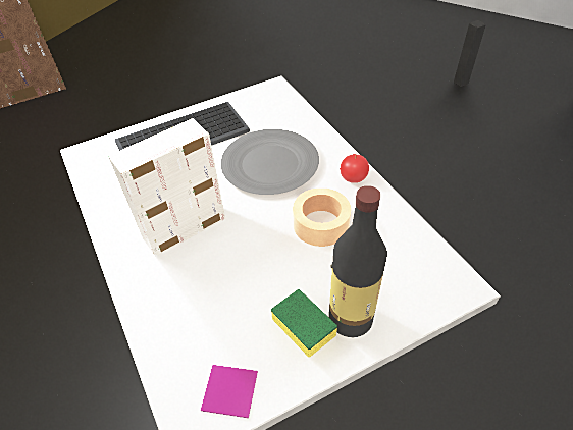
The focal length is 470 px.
What's the depth to the sponge at (x=304, y=322)? Give it in cm. Number only. 77.0
What's the depth to the box at (x=170, y=184)? Give it in cm. Number only. 83.2
What's the depth to the bottle at (x=358, y=268)? Give it in cm. Number only. 64.7
What's the depth to point (x=231, y=119)? Give it in cm. Number only. 117.7
What's the depth to point (x=280, y=159)? Give it in cm. Number only. 109.0
What's the depth to point (x=332, y=196)? Give it in cm. Number only. 94.4
which one is more distant point (x=174, y=119) or point (x=353, y=75) point (x=353, y=75)
When you look at this photo, can you tell me which of the two, point (x=345, y=212) or point (x=356, y=389), is positioned farther away from the camera that took it? point (x=356, y=389)
